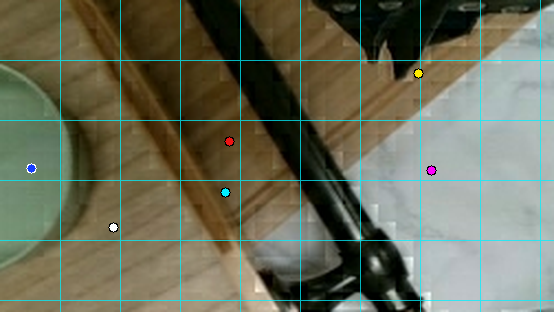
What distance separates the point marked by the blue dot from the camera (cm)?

38.7 cm

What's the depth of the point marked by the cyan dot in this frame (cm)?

40.7 cm

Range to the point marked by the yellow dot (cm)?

41.6 cm

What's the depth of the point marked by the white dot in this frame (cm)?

38.9 cm

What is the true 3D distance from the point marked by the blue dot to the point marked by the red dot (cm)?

11.6 cm

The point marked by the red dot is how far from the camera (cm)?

40.9 cm

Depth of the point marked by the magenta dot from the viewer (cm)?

42.6 cm

